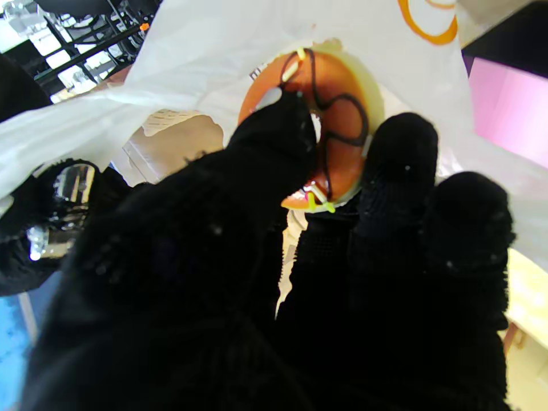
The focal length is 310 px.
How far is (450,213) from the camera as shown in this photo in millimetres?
83

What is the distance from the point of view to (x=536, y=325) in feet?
1.159

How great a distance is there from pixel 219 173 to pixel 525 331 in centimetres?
49.2

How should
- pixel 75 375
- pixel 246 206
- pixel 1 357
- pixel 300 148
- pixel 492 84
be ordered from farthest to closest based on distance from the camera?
pixel 1 357 > pixel 492 84 > pixel 300 148 > pixel 246 206 > pixel 75 375

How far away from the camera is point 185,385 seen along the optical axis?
0.053 m

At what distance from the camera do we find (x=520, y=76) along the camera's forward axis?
0.498ft

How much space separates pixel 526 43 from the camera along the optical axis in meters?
0.160

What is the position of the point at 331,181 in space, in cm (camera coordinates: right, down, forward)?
(2.2, -0.9, 11.8)

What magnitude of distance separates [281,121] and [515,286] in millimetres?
397

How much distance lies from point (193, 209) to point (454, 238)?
0.225ft

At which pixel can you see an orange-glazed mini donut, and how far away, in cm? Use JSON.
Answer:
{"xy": [330, 128], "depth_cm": 11.6}

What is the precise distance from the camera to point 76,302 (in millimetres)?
54

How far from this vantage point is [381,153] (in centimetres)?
9.9

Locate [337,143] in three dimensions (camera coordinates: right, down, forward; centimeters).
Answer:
(2.4, -2.3, 11.5)

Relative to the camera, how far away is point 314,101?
0.389 ft

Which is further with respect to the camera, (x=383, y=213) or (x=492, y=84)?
(x=492, y=84)

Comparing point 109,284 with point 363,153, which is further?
point 363,153

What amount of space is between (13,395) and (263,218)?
57.1 centimetres
